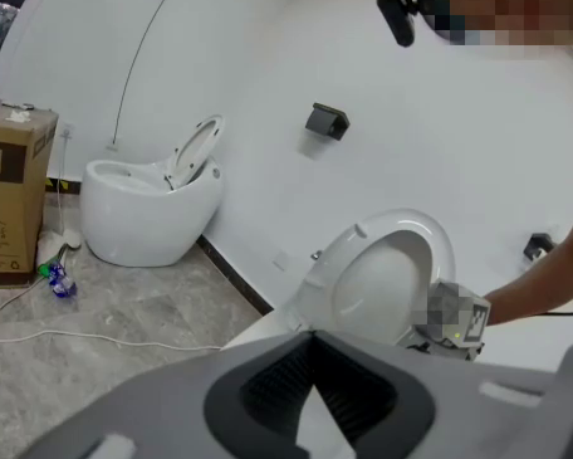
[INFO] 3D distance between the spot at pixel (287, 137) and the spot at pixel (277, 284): 0.80 m
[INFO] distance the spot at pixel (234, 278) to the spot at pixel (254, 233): 0.32 m
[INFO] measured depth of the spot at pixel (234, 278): 1.14 m
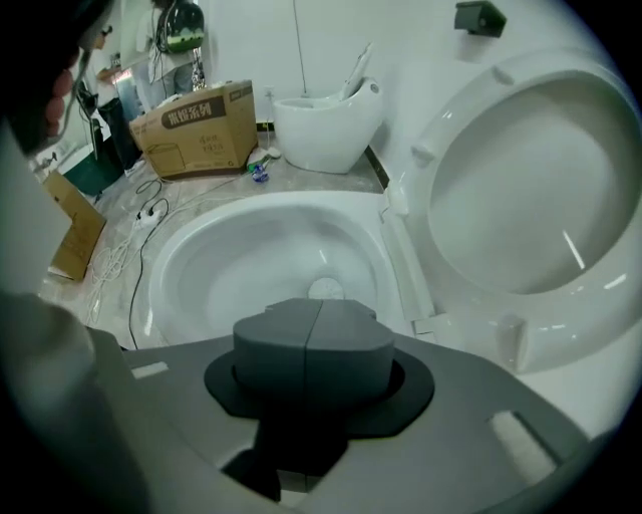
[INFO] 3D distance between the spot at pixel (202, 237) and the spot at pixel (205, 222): 0.03 m
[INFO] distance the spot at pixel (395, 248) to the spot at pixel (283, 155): 1.08 m
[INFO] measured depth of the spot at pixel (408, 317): 0.20 m
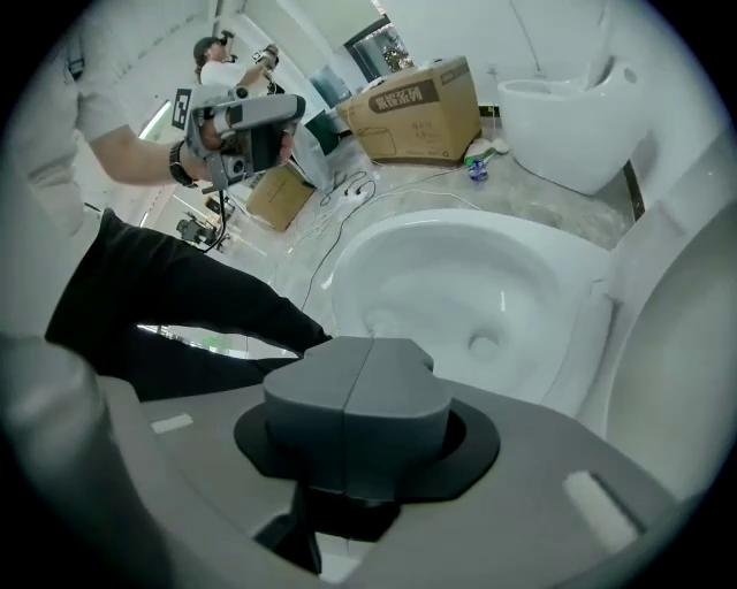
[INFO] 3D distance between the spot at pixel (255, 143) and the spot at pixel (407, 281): 0.40 m
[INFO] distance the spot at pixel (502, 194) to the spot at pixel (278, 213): 1.73 m
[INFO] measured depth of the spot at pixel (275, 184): 1.34 m
